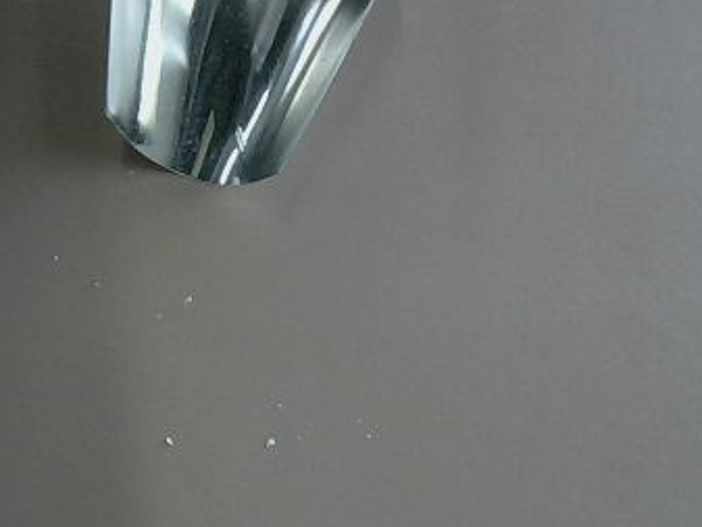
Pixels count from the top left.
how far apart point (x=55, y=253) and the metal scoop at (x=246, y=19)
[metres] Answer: about 0.115 meters
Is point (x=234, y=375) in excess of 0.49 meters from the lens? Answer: no
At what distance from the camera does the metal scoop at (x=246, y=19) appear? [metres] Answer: about 0.347 meters
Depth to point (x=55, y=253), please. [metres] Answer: about 0.367 meters
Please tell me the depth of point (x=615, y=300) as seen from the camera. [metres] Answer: about 0.381 meters
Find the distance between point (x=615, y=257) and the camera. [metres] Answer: about 0.380 meters
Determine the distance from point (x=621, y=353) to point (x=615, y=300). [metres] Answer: about 0.021 meters
